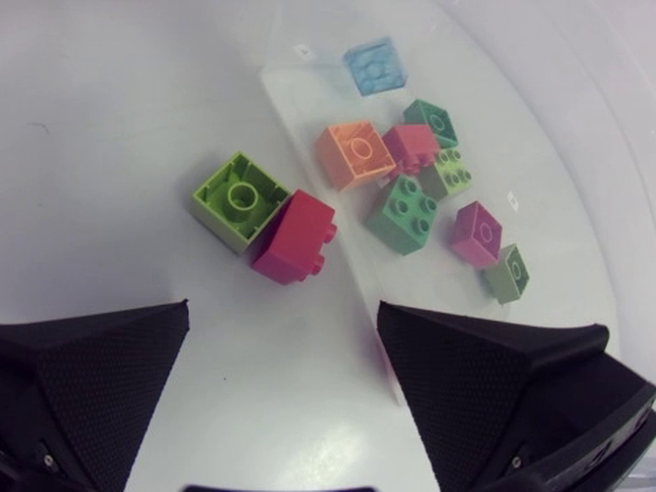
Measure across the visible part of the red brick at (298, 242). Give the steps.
Actual size ≈ 2.1 cm
Endpoints: (276, 229), (322, 256)
Size in pixels = √((322 − 276)² + (256 − 229)²) = 53 px
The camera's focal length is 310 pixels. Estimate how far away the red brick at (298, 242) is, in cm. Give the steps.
Depth = focal length × actual size / size in pixels = 310 × 2.1 / 53 = 12.3 cm
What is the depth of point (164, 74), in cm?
16.4
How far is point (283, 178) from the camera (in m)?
0.166
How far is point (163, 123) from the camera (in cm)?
15.4
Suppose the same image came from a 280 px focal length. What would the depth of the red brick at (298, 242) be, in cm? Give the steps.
Depth = focal length × actual size / size in pixels = 280 × 2.1 / 53 = 11.1 cm
